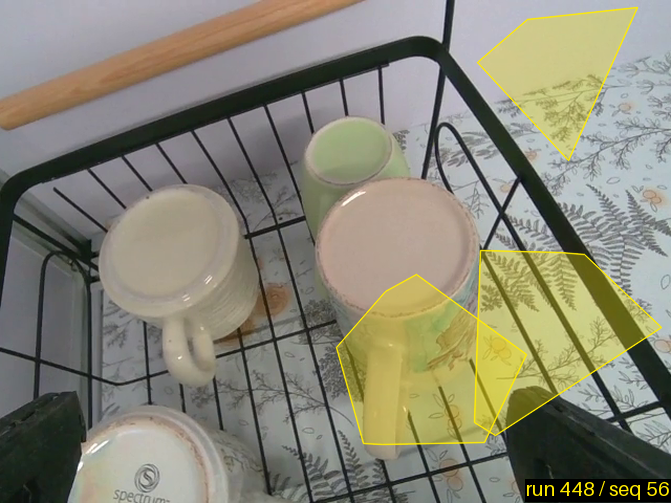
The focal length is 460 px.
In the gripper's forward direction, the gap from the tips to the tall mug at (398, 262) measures 115 millimeters.
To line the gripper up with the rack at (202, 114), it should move 58 millimeters left and 27 millimeters up.
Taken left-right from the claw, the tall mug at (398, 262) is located 49 millimeters right.
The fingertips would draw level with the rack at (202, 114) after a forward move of 236 millimeters.
